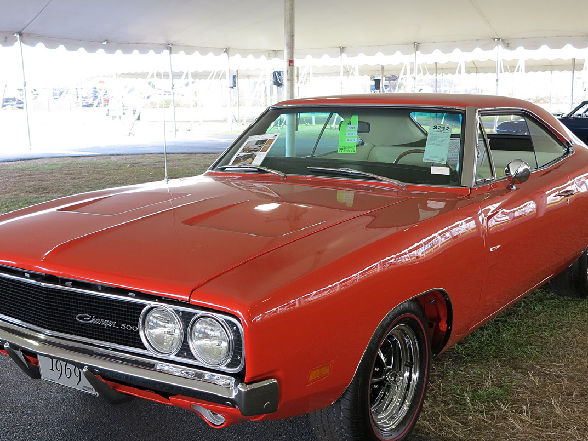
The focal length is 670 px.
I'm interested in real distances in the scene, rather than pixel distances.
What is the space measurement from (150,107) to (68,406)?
40029 millimetres

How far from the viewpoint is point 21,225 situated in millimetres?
2785

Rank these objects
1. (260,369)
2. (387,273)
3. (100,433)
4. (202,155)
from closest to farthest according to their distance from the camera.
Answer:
(260,369) → (387,273) → (100,433) → (202,155)

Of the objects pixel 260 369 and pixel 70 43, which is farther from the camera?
pixel 70 43

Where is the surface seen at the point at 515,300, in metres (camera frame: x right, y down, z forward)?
(1.17, 0.43, 3.56)

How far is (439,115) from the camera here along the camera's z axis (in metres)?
3.45

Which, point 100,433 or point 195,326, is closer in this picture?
point 195,326

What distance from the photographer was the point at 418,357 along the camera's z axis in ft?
9.00

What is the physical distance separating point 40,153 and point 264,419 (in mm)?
16697

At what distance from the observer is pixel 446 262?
107 inches

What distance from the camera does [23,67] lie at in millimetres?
17753

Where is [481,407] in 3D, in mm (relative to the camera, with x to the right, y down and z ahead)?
(860, 859, 3058)

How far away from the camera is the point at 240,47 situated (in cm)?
2301

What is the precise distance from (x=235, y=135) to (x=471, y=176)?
70.9 ft

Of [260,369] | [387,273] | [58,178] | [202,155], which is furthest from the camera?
[202,155]

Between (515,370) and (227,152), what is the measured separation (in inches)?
79.5

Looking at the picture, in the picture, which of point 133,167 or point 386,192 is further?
point 133,167

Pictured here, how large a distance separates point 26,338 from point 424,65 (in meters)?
35.6

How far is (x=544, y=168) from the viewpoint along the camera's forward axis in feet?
13.1

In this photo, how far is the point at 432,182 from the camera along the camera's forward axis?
10.6 ft

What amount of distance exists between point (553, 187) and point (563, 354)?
0.92 m

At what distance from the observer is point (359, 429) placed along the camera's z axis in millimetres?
2412

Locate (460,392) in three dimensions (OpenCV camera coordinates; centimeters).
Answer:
(80, 83, 322)
